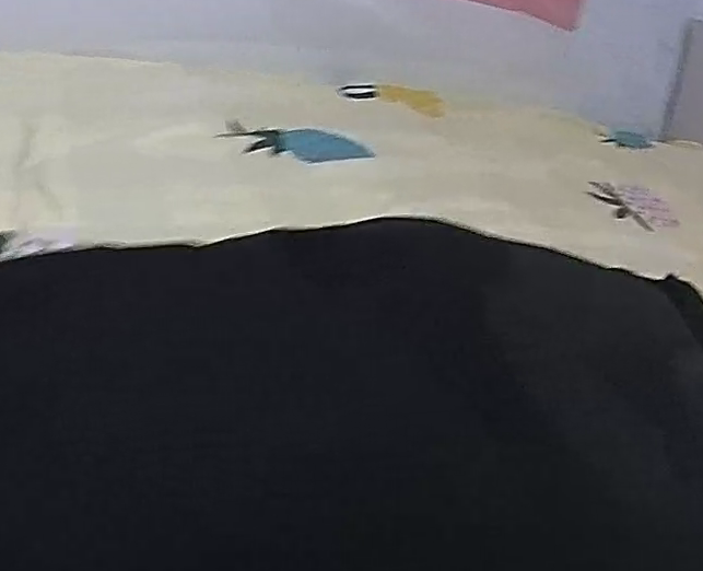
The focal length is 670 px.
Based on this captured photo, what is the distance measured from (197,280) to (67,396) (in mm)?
79

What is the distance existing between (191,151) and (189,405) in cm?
49.4

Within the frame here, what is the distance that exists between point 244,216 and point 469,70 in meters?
0.684

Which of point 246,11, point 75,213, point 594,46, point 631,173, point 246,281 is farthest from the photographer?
point 594,46

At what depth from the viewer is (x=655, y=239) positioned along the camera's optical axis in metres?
0.835

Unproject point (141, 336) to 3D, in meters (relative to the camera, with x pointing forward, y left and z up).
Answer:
(0.229, 0.074, -0.017)

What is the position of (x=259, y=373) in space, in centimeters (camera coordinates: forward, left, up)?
(22.3, 3.1, -3.0)

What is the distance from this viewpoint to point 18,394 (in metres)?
0.196

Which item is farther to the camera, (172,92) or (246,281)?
(172,92)

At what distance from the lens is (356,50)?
0.991 m

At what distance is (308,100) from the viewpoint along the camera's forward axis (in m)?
0.870

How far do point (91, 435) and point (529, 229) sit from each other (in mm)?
590

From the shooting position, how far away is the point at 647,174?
1079mm

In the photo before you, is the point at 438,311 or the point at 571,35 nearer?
the point at 438,311

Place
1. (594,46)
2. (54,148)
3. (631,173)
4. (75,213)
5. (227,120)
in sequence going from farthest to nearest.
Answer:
1. (594,46)
2. (631,173)
3. (227,120)
4. (54,148)
5. (75,213)

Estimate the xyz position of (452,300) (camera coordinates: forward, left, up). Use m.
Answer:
(0.283, -0.043, -0.005)

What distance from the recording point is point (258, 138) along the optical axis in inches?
28.50

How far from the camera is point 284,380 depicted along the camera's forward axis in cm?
22.3

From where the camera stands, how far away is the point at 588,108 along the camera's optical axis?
4.056ft

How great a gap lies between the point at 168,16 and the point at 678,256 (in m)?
0.726

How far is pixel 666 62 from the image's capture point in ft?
4.128

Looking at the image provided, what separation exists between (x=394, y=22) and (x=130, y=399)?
920 millimetres

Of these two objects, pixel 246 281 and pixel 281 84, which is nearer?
pixel 246 281
